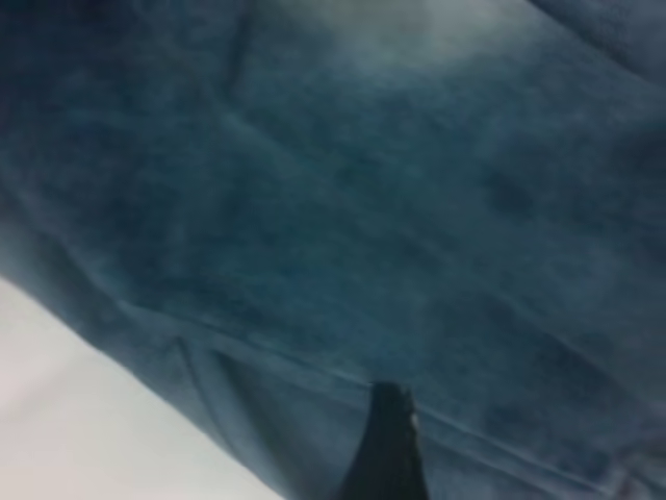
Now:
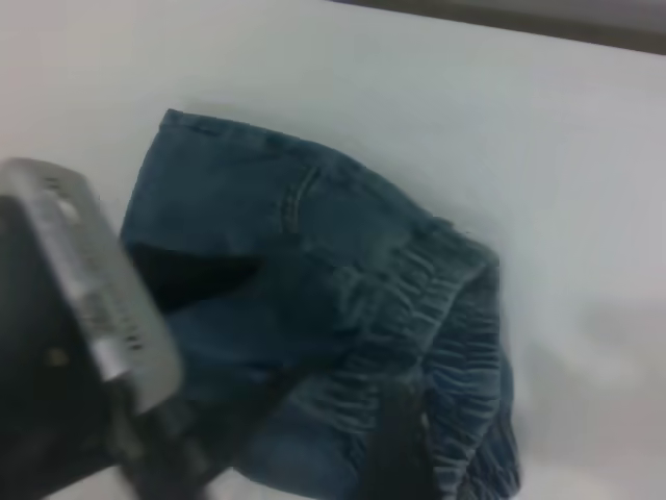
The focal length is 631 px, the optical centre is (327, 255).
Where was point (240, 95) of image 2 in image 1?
out of view
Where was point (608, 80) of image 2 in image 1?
out of view
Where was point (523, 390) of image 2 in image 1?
out of view
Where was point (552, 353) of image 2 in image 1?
out of view
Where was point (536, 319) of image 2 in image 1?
out of view
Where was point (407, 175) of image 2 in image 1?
out of view
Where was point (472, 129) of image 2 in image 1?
out of view
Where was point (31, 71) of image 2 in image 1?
out of view
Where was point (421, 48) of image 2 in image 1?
out of view
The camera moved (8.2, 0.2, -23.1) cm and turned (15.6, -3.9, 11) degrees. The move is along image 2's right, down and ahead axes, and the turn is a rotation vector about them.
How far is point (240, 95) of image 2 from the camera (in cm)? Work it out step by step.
Match in image 1: out of view, so can't triangulate
Estimated depth ≈ 47.7 cm
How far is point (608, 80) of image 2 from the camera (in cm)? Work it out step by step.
Match in image 1: out of view, so can't triangulate
Estimated depth ≈ 40.9 cm
